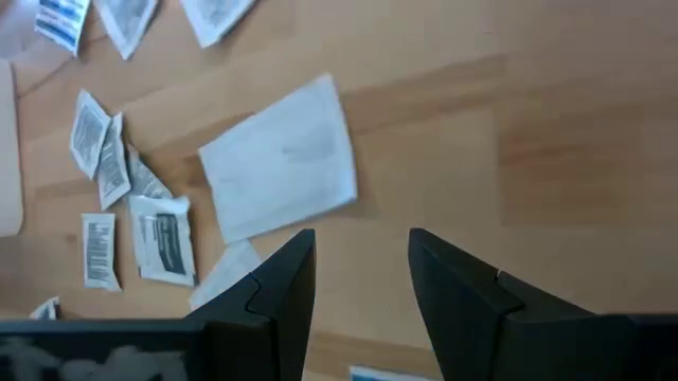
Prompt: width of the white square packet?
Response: 5 cm

